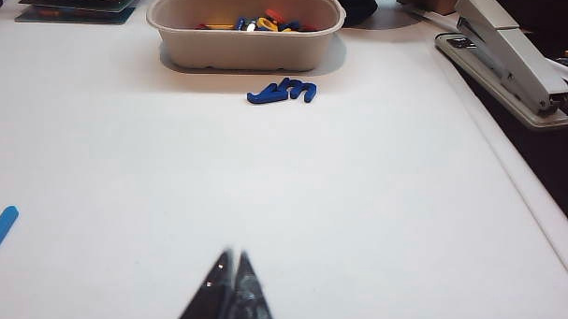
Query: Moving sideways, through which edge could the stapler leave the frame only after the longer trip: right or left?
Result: Left.
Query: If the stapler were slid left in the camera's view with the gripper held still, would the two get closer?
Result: Yes.
